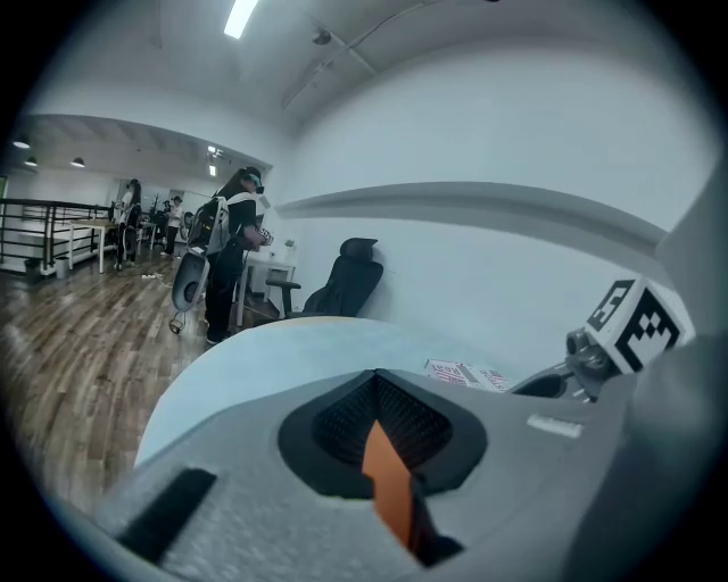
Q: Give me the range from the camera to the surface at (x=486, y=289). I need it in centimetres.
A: I'd say 70.4 cm.
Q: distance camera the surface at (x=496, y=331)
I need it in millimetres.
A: The depth is 658 mm.
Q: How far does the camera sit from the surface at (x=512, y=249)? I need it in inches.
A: Somewhere near 24.8 in.
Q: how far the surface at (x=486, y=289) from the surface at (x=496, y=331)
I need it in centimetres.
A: Roughly 19.9 cm.
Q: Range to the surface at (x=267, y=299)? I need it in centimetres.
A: The camera is 235.4 cm from the surface at (x=267, y=299).
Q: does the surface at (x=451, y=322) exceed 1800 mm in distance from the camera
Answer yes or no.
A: no
